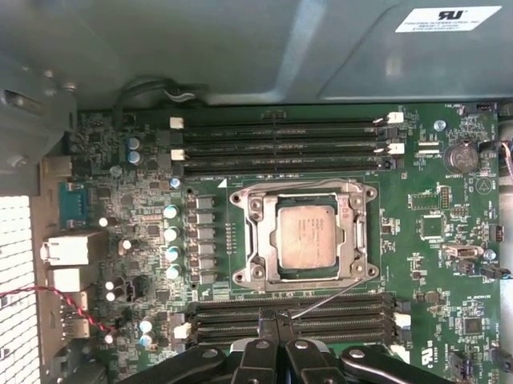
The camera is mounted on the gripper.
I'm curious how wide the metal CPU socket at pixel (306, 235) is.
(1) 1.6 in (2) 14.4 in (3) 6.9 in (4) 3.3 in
(1) 1.6 in
